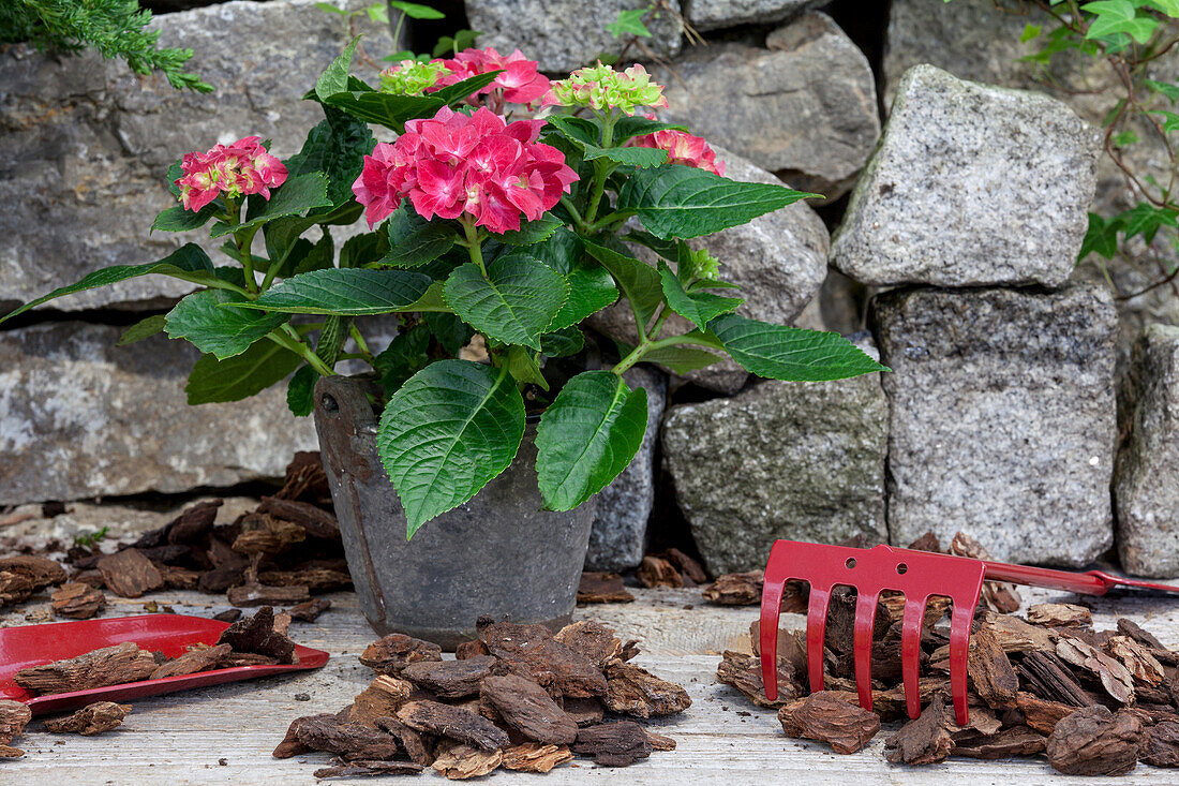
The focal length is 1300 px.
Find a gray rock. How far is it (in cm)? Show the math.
Pixel: (1001, 418)
Endpoints: (968, 293), (1039, 562)
Apparent span = sqrt((1039 - 968)^2 + (562 - 293)^2) = 278 px
True span ≈ 19.4 cm
Depth = focal length * true span / apparent span = 1300 * 19.4 / 278 = 90.7 cm
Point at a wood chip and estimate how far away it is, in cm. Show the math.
Pixel: (90, 670)
Endpoints: (15, 682), (154, 658)
Apparent span = sqrt((154 - 15)^2 + (682 - 658)^2) = 141 px
True span ≈ 7.2 cm
Depth = focal length * true span / apparent span = 1300 * 7.2 / 141 = 66.4 cm
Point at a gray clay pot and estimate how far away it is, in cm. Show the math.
Pixel: (449, 544)
Endpoints: (319, 445), (572, 610)
Apparent span = sqrt((572 - 319)^2 + (610 - 445)^2) = 302 px
True span ≈ 17.3 cm
Depth = focal length * true span / apparent span = 1300 * 17.3 / 302 = 74.5 cm
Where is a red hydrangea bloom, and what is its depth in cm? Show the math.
Pixel: (466, 171)
Endpoints: (357, 177), (572, 171)
Apparent span = sqrt((572 - 357)^2 + (177 - 171)^2) = 215 px
True span ≈ 10.9 cm
Depth = focal length * true span / apparent span = 1300 * 10.9 / 215 = 65.9 cm
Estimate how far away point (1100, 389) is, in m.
0.904
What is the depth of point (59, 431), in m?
0.988
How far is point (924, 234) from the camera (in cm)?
88.2
